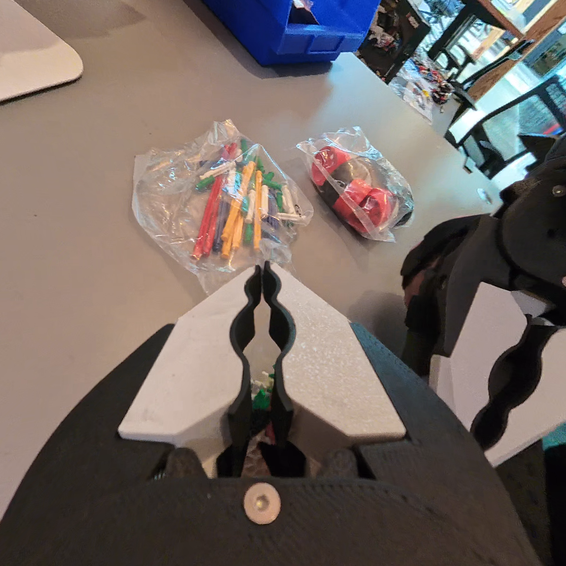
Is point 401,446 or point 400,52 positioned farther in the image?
point 400,52

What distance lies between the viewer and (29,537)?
44mm

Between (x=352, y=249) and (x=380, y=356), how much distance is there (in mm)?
232

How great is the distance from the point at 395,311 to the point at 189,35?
37.9cm

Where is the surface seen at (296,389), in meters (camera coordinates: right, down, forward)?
(0.003, 0.026, 0.072)

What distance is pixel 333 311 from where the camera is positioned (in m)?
0.10

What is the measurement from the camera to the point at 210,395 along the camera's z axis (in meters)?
0.07

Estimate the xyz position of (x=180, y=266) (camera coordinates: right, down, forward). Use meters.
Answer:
(-0.073, -0.010, 0.205)

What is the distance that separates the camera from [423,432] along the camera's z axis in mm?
64

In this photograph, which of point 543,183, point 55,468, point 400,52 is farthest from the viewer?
point 400,52

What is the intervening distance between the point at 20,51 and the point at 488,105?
22.388 ft

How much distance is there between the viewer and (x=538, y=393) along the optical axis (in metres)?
0.14

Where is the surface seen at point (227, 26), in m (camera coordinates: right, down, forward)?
(-0.071, -0.321, 0.389)

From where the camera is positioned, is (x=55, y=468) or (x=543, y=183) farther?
(x=543, y=183)

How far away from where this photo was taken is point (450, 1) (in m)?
4.81

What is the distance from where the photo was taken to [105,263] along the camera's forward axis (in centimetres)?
18.1

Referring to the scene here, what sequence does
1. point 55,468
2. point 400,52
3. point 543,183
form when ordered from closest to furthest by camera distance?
point 55,468, point 543,183, point 400,52

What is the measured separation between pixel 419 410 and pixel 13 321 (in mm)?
186

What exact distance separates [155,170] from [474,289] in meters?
0.23

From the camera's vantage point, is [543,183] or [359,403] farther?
[543,183]

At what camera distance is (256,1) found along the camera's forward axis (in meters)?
0.35

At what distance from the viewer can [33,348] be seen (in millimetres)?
143

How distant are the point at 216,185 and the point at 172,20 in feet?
0.81
